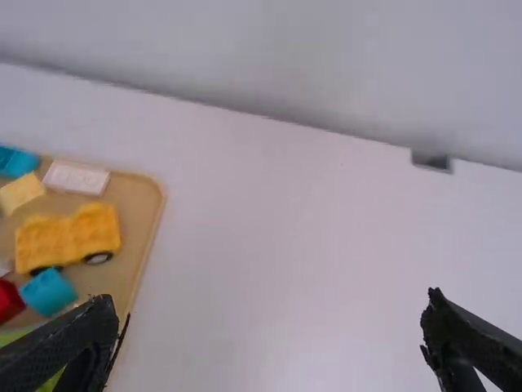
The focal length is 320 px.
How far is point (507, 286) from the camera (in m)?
0.40
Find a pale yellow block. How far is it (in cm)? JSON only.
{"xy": [20, 193], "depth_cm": 33.4}
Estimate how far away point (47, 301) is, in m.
0.29
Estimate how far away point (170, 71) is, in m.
0.43
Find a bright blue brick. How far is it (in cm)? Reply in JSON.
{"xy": [15, 162], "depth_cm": 34.9}
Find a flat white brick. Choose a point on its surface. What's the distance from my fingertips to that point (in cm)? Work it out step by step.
Where the fingertips would meet: pixel (269, 314), depth ≈ 9.5 cm
Flat white brick: pixel (76, 177), depth ≈ 36.3 cm
Ahead = object depth - fingertip depth = 36.3 - 9.5 = 26.8 cm
Right of the fingertips ≈ -22.1 cm
Down from the fingertips ≈ -5.9 cm
Distance = √(ahead² + right² + down²) = √(26.8² + (-22.1)² + (-5.9)²) = 35.2 cm
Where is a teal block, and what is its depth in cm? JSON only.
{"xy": [49, 291], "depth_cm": 29.2}
